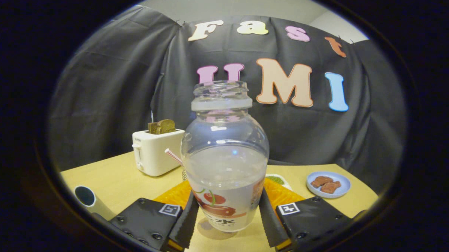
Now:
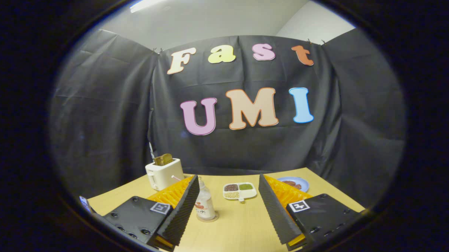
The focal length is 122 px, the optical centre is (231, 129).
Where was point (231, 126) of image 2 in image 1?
[258, 98]
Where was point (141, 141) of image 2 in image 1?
[141, 107]
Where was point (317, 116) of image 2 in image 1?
[352, 107]
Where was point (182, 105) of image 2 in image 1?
[199, 70]
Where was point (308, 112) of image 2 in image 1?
[344, 101]
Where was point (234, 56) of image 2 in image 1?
[266, 31]
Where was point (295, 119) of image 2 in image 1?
[330, 105]
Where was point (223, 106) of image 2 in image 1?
[250, 75]
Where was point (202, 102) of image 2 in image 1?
[225, 67]
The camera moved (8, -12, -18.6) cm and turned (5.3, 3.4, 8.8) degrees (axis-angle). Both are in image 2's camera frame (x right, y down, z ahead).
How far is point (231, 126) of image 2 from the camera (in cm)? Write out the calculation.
In image 1: (258, 98)
Lens distortion: too large to triangulate
Depth ~ 84.0 cm
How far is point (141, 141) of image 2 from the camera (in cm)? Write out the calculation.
In image 1: (141, 107)
Lens distortion: too large to triangulate
Depth ~ 87.5 cm
